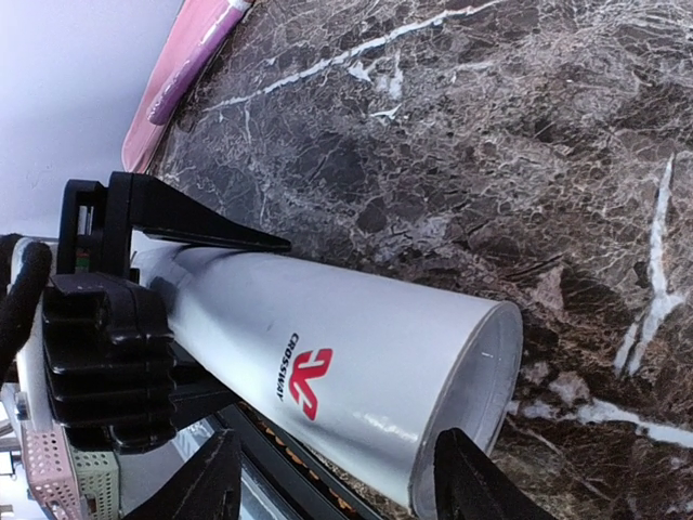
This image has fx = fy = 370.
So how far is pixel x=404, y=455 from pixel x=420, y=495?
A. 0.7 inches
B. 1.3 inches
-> A. 0.7 inches
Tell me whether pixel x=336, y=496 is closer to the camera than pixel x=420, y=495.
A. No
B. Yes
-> A. No
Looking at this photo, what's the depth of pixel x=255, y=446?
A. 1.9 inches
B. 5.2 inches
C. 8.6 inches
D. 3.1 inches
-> C. 8.6 inches
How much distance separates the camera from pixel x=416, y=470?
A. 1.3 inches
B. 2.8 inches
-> B. 2.8 inches
